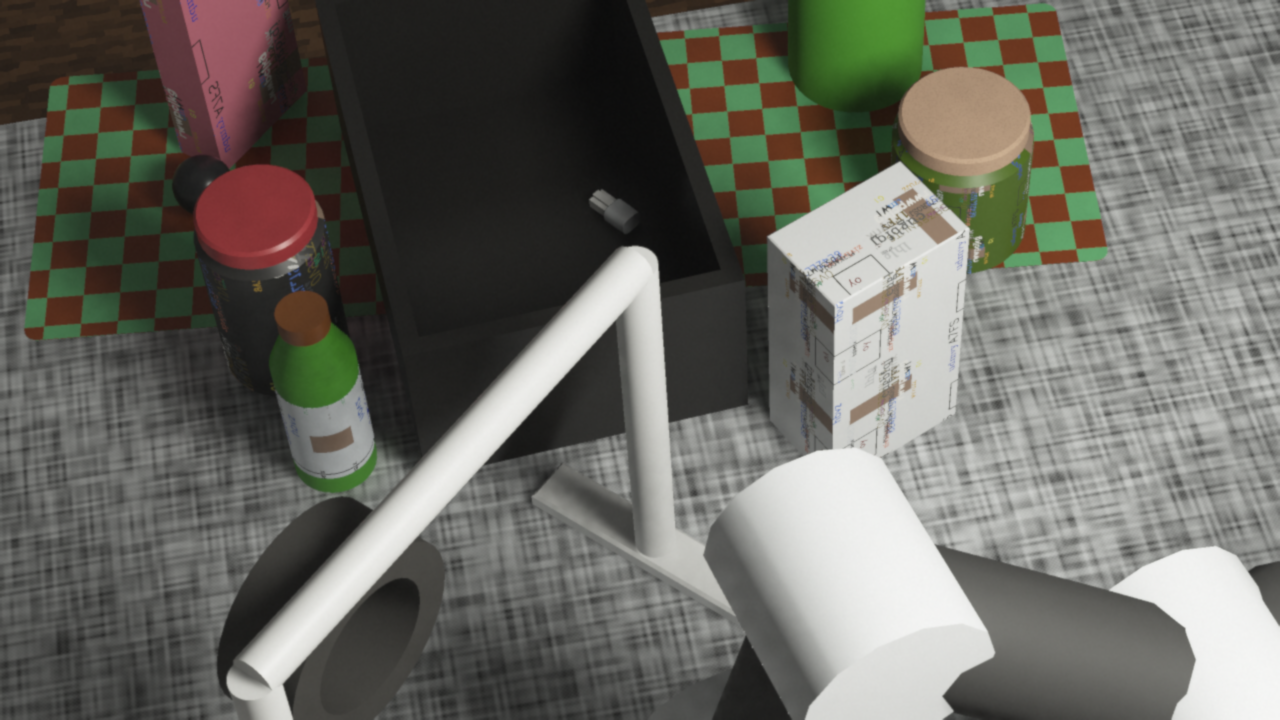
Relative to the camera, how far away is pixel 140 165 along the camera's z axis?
1.766m

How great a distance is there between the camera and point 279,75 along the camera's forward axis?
1762 millimetres

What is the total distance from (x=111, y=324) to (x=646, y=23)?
387 millimetres

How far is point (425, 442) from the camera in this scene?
157.2cm

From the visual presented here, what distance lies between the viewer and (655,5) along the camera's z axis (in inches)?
116.06

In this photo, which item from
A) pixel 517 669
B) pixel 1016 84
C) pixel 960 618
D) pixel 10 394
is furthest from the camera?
pixel 1016 84

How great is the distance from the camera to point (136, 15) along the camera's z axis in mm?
2977

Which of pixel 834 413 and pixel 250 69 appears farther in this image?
pixel 250 69

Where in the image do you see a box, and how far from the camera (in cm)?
(866, 317), 147.2 cm

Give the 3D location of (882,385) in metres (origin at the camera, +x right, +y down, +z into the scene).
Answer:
(0.140, 0.015, 1.534)

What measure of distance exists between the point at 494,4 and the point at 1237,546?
57.9cm

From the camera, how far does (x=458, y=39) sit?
173.1 cm

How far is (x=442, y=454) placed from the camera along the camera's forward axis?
4.168 ft

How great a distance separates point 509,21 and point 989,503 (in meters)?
0.449

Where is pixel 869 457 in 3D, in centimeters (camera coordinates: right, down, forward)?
(10.6, 4.5, 122.8)

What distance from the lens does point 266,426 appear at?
163.0cm

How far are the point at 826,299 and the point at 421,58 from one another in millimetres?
409

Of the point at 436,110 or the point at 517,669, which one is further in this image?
the point at 436,110
